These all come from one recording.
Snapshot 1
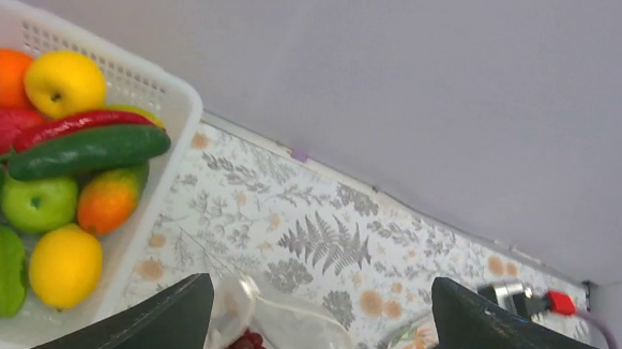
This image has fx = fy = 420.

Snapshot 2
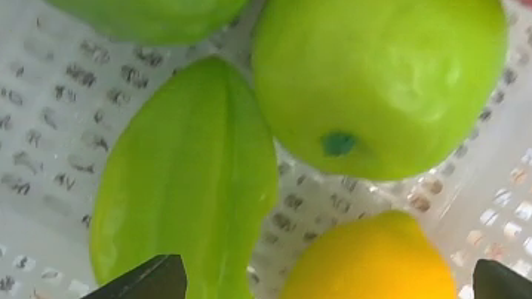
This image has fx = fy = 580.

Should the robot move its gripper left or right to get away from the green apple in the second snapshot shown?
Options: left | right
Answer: left
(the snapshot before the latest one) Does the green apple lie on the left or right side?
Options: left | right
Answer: left
